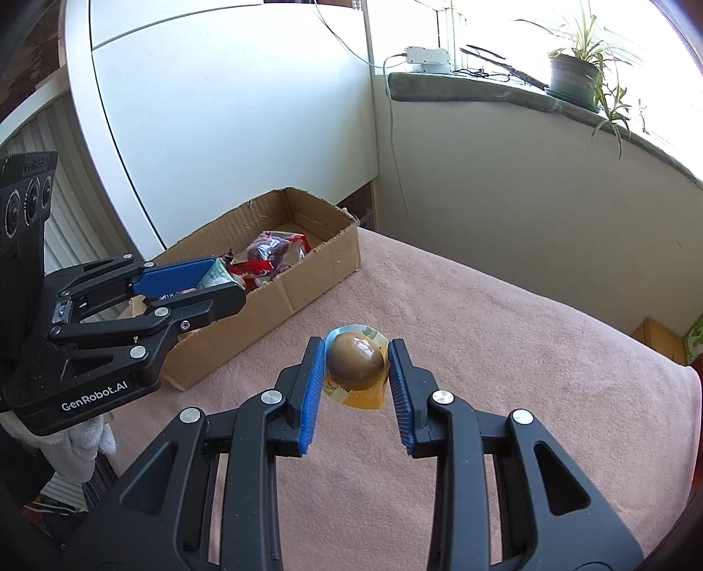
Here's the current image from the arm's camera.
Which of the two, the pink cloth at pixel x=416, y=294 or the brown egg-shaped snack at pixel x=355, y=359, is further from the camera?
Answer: The pink cloth.
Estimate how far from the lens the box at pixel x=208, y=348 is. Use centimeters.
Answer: 21.4 cm.
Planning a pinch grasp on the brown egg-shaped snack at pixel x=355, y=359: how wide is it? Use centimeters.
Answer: 2.5 cm.
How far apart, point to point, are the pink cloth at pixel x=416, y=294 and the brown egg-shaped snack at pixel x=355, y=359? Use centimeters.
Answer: 18.2 cm.
